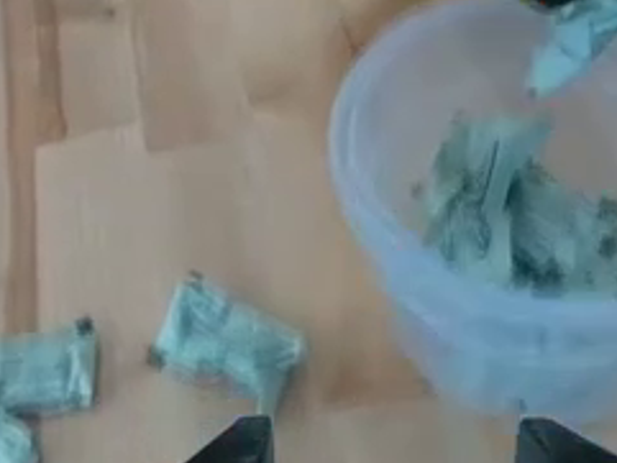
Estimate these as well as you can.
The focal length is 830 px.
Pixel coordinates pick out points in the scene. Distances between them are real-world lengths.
How far do you reckon point (47,254) is from point (172,159)? Answer: 59mm
Please estimate how far point (321,98) lies from point (198,282). Answer: 101mm
How far is point (108,60) from where the picture was taken? Answer: 360mm
Say which is more distant from the camera: point (198,282) or point (385,251). Answer: Point (198,282)
In this picture, how far from the camera is point (295,208)? Answer: 296mm
What is the direct line distance between point (385,251) and point (108,60)? Answer: 223mm
Say the depth of point (321,98). Answer: 330mm
